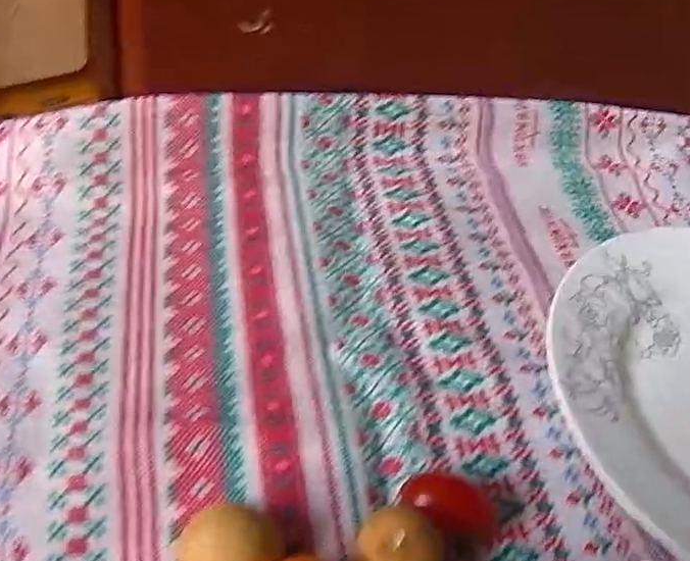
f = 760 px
the depth at the patterned tabletop at pixel [87, 328]? -> The patterned tabletop at pixel [87, 328] sits about 28.4cm away.
From the camera, how far is the point at [241, 84]? -> 35.4cm, roughly.
Between the point at [309, 357] and the point at [632, 501], which is further from where the shot was taken? -> The point at [309, 357] lies farther out.
The point at [545, 55] vs the point at [593, 517]: is the first one nearer the camera? -> No.
